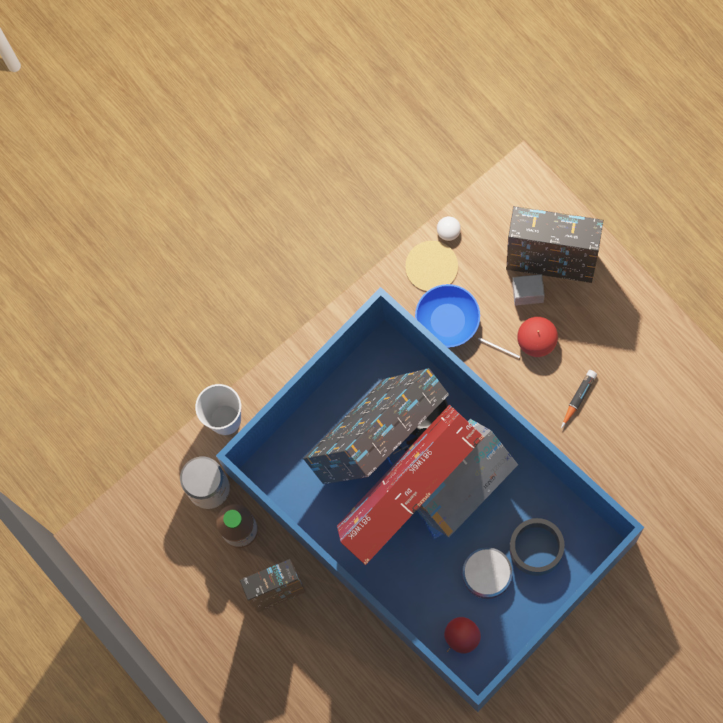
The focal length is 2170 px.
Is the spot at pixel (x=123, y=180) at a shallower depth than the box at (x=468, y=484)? no
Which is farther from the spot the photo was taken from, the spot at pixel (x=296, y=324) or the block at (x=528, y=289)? spot at pixel (x=296, y=324)
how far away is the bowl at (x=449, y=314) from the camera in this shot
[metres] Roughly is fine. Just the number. 3.8
